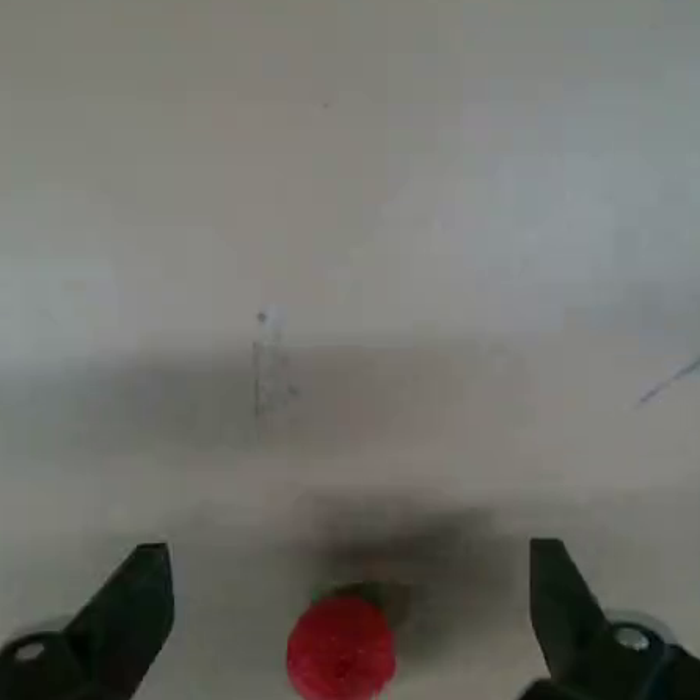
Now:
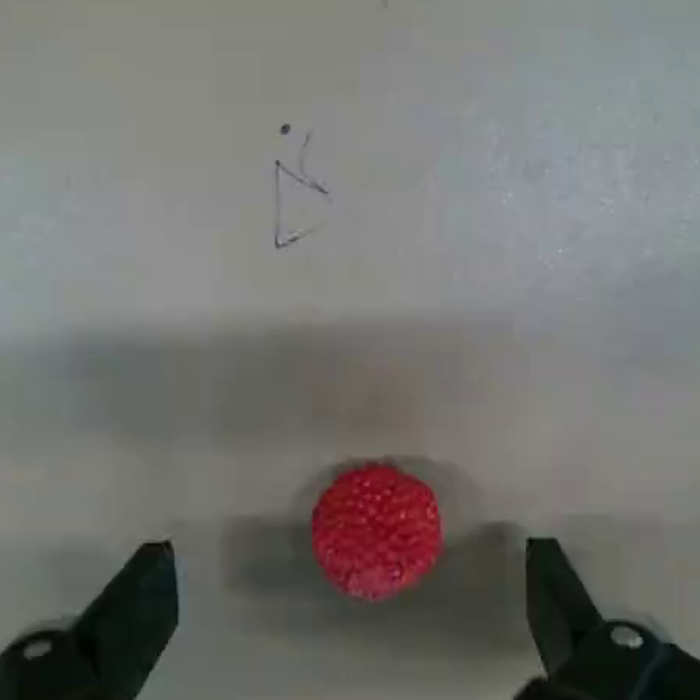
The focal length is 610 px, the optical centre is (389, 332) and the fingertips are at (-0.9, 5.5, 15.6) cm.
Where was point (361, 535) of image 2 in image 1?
[326, 670]
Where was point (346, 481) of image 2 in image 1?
[314, 620]
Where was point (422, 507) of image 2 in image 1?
[378, 644]
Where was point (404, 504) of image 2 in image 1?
[362, 642]
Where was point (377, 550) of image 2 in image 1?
[339, 683]
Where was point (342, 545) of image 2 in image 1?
[310, 679]
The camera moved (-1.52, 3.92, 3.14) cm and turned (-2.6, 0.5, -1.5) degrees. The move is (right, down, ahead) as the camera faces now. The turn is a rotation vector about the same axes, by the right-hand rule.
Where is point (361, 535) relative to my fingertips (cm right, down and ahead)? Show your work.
Match in image 1: (326, 670)
Lens distortion: small
With the camera's turn undone = (326, 670) rotated by (2.6, -0.5, 1.5) degrees = (314, 633)
Shift in y = 633 - 535 = 98 px
Pixels from centre = 633 - 332 = 301 px
Depth = (focal length * move down - pixels from centre * move ahead) / shift = (610 * 3.92 - 301 * 3.14) / 98 = (2391.2 - 945.14) / 98 = 1446.06 / 98 = 14.8 cm
Right of the camera = (x - centre x) * depth / focal length = (361 - 389) * 14.8 / 610 = -0.7 cm
Down from the camera = (y - centre y) * depth / focal length = (535 - 332) * 14.8 / 610 = 4.9 cm
From the fingertips = (right, down, depth) - fingertips = (-0.7, 4.9, 14.8) - (-0.9, 5.5, 15.6) = (0.2, -0.6, -0.8) cm
Between the fingers? yes
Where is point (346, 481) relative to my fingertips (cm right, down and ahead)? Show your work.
Match in image 1: (314, 620)
Lens distortion: small
With the camera's turn undone = (314, 620) rotated by (2.6, -0.5, 1.5) degrees = (303, 585)
Shift in y = 585 - 481 = 104 px
Pixels from centre = 585 - 332 = 253 px
Depth = (focal length * move down - pixels from centre * move ahead) / shift = (610 * 3.92 - 253 * 3.14) / 104 = (2391.2 - 794.42) / 104 = 1596.78 / 104 = 15.4 cm
Right of the camera = (x - centre x) * depth / focal length = (346 - 389) * 15.4 / 610 = -1.1 cm
Down from the camera = (y - centre y) * depth / focal length = (481 - 332) * 15.4 / 610 = 3.8 cm
From the fingertips = (right, down, depth) - fingertips = (-1.1, 3.8, 15.4) - (-0.9, 5.5, 15.6) = (-0.2, -1.7, -0.2) cm
Between the fingers? maybe
